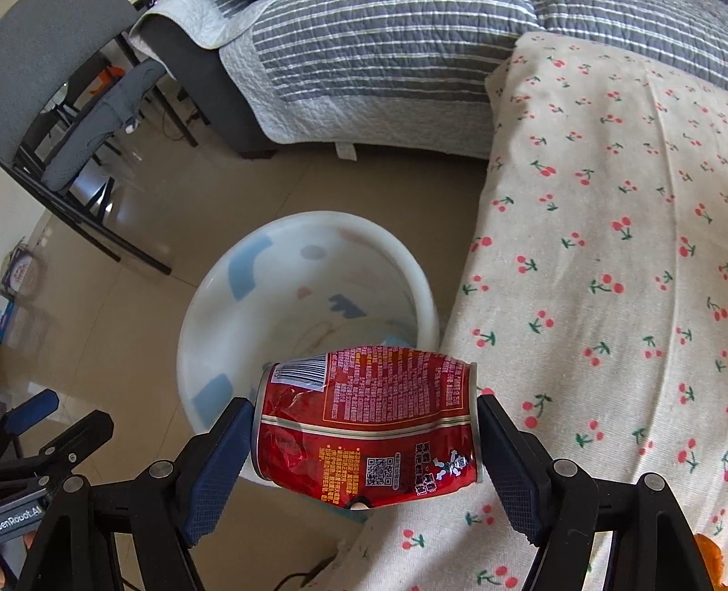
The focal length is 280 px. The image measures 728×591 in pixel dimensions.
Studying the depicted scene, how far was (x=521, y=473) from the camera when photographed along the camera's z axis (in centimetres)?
6.8

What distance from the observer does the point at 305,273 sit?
0.963 ft

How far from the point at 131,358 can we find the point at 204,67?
0.771 meters

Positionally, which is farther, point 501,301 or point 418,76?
point 418,76

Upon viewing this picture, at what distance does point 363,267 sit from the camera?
0.267 m

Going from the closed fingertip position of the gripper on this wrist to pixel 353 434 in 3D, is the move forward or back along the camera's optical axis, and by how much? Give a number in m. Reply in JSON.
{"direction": "back", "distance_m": 0.031}

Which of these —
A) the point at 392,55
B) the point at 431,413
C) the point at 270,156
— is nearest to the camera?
the point at 431,413

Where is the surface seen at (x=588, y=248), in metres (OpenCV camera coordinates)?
(0.131, -0.033, 0.154)

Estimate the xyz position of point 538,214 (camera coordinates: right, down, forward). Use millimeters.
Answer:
(110, -58, 178)

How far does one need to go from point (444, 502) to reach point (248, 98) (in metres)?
0.697

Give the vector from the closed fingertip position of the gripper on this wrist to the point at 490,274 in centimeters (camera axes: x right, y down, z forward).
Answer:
(7.1, -5.4, 4.7)

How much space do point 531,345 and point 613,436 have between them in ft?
0.219

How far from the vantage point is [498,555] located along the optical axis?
0.107 metres

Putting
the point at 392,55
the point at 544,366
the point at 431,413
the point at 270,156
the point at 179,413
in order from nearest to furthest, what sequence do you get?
the point at 431,413 → the point at 544,366 → the point at 392,55 → the point at 179,413 → the point at 270,156

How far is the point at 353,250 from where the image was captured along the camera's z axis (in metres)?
0.250

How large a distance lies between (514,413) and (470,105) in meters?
0.406

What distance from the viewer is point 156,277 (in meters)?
0.812

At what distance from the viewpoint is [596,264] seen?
0.488 ft

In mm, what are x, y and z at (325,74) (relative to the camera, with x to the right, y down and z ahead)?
(-66, -370, 414)

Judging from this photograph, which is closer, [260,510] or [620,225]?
[620,225]

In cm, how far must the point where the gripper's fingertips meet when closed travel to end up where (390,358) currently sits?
2.6

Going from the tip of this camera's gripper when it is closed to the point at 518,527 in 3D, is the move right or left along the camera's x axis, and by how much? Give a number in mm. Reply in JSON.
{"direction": "right", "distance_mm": 40}

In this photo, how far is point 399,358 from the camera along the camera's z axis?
0.365 feet

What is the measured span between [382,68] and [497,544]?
1.715 feet

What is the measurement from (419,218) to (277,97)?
361 mm

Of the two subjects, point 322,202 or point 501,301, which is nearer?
point 501,301

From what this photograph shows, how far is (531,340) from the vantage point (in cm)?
15.0
